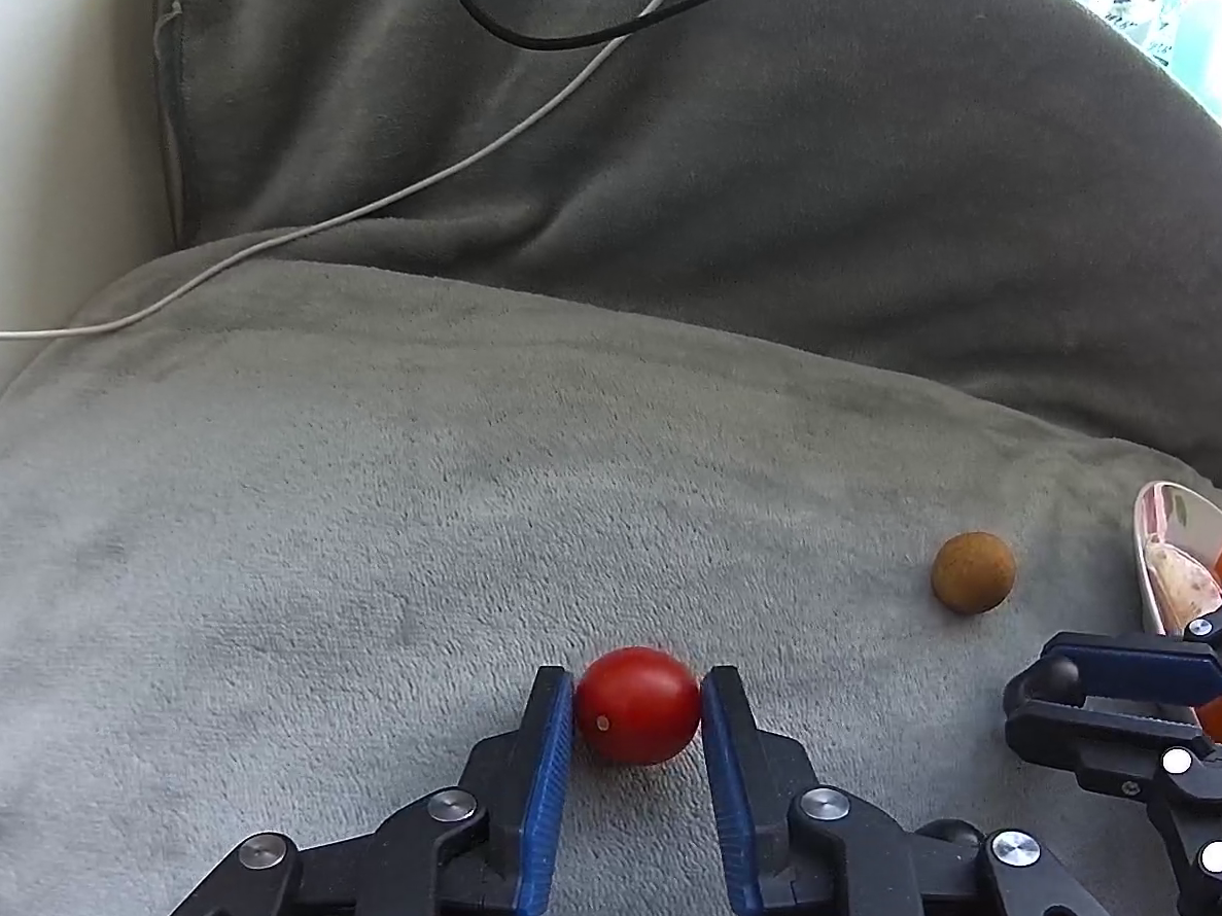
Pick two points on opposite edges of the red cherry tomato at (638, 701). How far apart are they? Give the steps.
True size ~ 2.4 cm
Edge pixels: (638, 646), (638, 766)
Apparent size = 766 - 646 = 120 px
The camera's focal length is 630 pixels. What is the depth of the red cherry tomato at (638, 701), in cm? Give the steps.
Depth = focal length * true size / apparent size = 630 * 2.4 / 120 = 12.6 cm
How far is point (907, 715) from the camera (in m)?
0.15
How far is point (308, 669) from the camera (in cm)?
12.2
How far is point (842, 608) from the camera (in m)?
0.17
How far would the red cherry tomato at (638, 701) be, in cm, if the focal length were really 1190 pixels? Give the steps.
Depth = focal length * true size / apparent size = 1190 * 2.4 / 120 = 23.8 cm
